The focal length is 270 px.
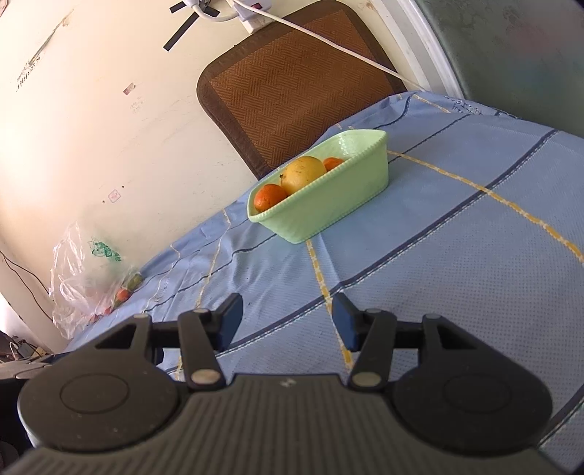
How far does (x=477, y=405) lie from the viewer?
0.128 ft

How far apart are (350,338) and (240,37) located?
582mm

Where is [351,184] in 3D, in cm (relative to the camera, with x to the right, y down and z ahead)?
(6.5, -5.0, 26.1)

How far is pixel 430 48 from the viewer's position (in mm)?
380

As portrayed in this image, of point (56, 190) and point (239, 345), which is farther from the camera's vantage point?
point (56, 190)

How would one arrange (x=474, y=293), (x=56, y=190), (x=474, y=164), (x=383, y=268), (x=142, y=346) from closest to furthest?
(x=142, y=346), (x=474, y=293), (x=383, y=268), (x=474, y=164), (x=56, y=190)

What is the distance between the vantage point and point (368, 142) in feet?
1.04

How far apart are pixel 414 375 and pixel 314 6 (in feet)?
2.04

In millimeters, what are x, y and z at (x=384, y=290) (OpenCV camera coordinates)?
(68, 38, 174)

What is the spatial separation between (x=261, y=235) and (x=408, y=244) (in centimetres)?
22.9

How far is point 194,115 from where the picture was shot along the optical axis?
52.0 cm

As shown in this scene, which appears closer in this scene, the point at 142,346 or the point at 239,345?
the point at 142,346

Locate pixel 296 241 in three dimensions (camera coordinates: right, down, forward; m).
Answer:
(0.013, 0.008, 0.294)

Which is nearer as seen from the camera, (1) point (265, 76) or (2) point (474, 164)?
(2) point (474, 164)

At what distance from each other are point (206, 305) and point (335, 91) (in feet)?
1.53

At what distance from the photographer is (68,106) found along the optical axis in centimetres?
46.4

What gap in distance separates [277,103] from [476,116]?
37.0 cm

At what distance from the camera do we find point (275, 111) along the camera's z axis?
20.13 inches

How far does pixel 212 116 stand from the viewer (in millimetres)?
501

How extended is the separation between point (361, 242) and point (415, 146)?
0.624ft

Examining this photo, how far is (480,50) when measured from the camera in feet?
0.92

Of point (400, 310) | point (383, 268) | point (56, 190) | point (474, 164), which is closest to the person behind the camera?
point (400, 310)

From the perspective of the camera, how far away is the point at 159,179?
57.5 cm
